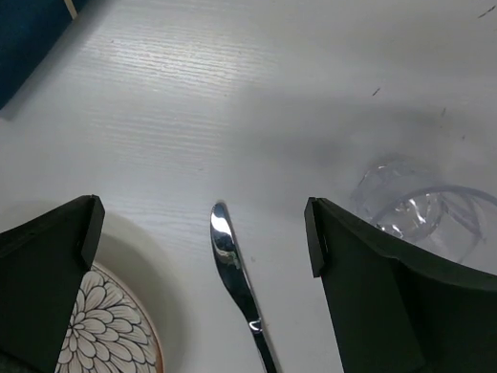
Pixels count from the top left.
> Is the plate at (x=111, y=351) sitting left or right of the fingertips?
left
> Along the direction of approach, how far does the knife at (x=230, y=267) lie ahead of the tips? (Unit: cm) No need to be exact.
5 cm
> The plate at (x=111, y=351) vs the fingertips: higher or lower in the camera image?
lower
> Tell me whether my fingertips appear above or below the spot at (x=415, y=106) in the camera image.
below
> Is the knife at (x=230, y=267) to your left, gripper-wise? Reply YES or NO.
NO
